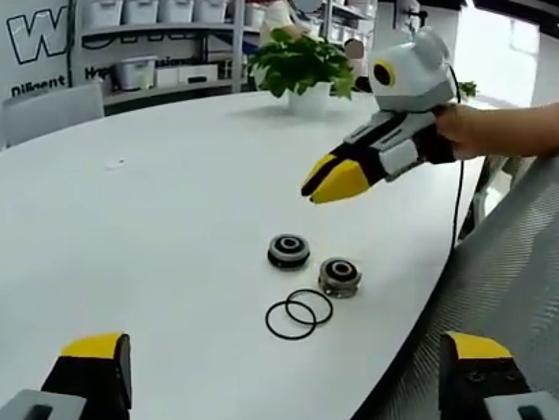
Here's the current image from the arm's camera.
distance from the spot at pixel 418,255 to the potted plant at 302,63? Roughly is fine. Say it as you would aloud.
seventy-four centimetres
Using depth, how far is the spot at pixel 350,118 from the spot at pixel 253,106? Roughly is fine. Say it as you would aloud.
thirty-eight centimetres
How far is the spot at pixel 265,309 away from the spot at pixel 222,90? Roughly is fine. Say it as you would aloud.
two hundred ninety-seven centimetres
Give me the range from the camera to the potted plant at 302,63. Roughly is fine. Say it as you would aloud.
eighty-four centimetres
